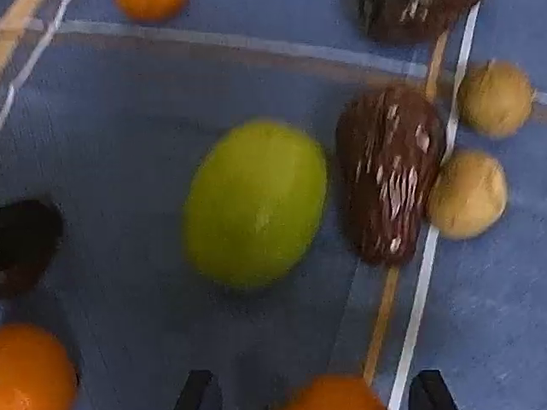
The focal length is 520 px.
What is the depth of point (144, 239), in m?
0.176
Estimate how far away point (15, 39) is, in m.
0.231
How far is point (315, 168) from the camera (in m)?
0.146
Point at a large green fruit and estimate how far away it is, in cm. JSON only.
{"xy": [258, 193], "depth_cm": 13.9}
